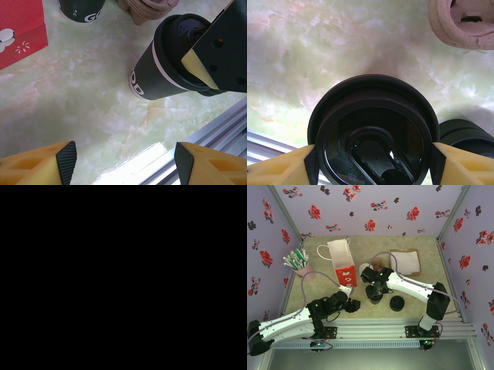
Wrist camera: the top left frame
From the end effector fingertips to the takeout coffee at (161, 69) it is 3.3 inches.
